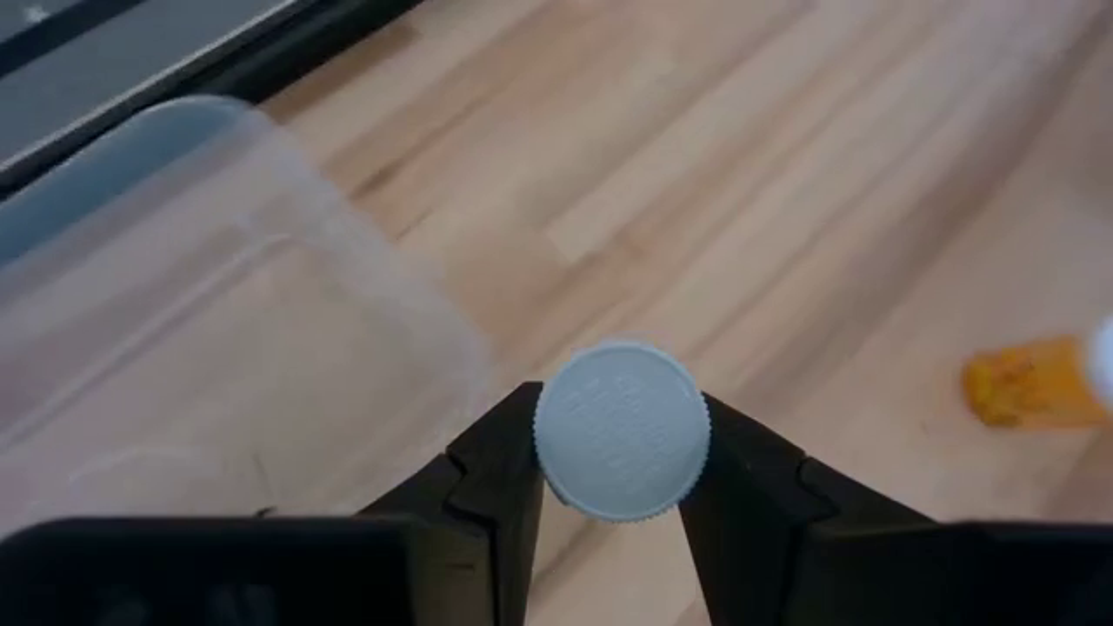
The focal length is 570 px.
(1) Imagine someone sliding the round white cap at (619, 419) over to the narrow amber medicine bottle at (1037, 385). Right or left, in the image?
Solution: Right.
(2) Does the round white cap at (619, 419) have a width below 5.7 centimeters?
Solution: Yes.
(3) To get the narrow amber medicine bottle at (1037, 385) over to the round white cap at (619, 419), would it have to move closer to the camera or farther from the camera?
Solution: Closer.
